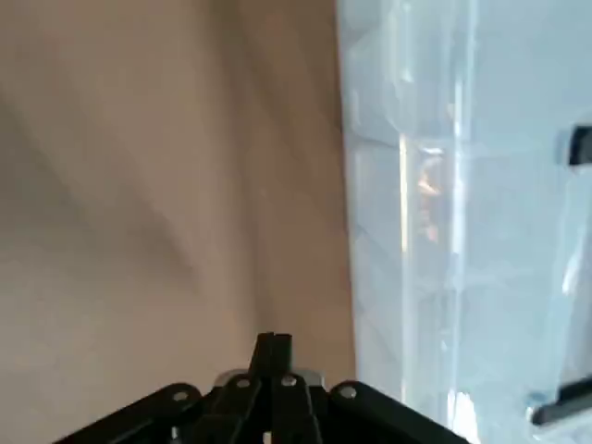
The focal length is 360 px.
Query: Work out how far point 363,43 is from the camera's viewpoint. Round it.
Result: 18 cm, roughly.
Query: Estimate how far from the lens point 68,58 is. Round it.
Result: Maybe 18 cm.
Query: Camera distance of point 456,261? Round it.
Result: Point 456,261 sits about 16 cm away.
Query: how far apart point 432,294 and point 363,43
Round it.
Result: I'd say 13 cm.
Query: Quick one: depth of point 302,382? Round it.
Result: Close to 11 cm.
